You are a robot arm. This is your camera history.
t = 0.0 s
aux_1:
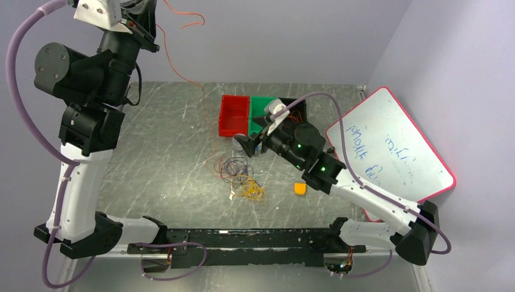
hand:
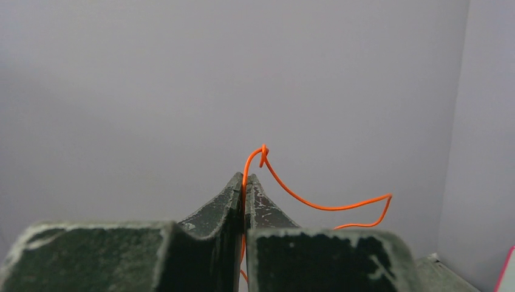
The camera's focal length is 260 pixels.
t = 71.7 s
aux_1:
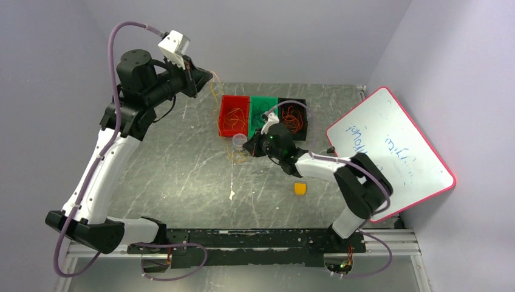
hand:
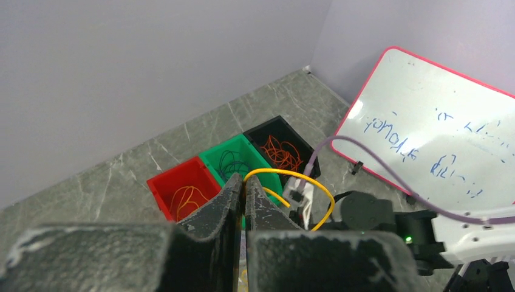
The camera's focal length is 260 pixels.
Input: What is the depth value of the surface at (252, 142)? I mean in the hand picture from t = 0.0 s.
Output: 64.9 cm.
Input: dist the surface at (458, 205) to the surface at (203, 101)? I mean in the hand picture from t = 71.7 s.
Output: Roughly 69.3 cm.
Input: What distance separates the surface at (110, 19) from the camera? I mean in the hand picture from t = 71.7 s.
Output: Somewhere near 43.3 cm.
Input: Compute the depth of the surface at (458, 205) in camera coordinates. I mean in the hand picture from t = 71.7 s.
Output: Approximately 61.9 cm.
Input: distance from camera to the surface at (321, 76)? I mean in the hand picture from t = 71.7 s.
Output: Close to 96.8 cm.
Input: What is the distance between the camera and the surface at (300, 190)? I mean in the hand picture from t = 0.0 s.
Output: I'd say 72.2 cm.
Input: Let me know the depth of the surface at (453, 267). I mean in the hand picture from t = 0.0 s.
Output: 90.2 cm or so.
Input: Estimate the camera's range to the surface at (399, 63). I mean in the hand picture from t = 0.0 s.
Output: I'd estimate 70.1 cm.
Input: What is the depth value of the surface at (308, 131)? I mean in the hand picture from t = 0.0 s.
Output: It's 68.2 cm away.
